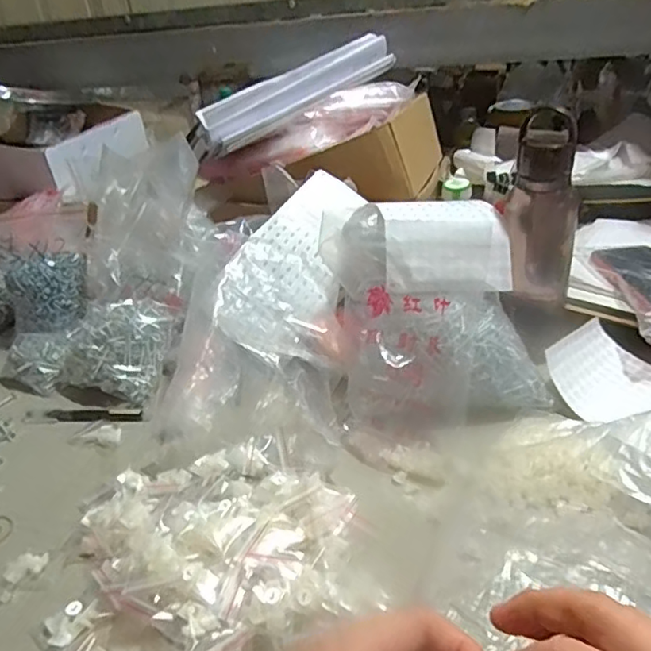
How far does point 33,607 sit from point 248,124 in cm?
55.8

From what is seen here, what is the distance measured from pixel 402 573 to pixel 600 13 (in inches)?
30.51

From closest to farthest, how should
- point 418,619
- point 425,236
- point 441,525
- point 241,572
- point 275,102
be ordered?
point 418,619, point 241,572, point 441,525, point 425,236, point 275,102

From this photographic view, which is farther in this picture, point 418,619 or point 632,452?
point 632,452

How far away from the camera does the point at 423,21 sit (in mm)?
841

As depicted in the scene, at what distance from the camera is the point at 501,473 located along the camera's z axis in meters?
0.47

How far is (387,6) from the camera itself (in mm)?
845

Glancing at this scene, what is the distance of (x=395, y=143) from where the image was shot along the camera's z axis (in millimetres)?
710

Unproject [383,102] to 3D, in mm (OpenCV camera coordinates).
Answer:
(77, -296, 771)

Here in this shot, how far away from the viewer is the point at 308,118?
2.429ft

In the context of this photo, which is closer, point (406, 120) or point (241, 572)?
point (241, 572)

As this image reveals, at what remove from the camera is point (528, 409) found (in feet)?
1.76

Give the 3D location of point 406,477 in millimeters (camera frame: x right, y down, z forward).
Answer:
(69, 129, 491)

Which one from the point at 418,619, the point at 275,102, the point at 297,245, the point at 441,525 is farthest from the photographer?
the point at 275,102

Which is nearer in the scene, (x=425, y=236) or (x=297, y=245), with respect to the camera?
(x=425, y=236)

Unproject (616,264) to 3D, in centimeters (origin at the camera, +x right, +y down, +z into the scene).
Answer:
(33.6, -7.0, 67.0)

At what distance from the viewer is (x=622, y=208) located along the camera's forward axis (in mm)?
798

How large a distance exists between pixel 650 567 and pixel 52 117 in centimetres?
95.6

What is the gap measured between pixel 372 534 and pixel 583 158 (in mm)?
671

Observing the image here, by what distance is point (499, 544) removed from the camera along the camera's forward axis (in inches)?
16.69

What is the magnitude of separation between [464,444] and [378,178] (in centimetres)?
36.6

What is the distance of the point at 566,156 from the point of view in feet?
1.75

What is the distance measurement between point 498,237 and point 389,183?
0.684 feet
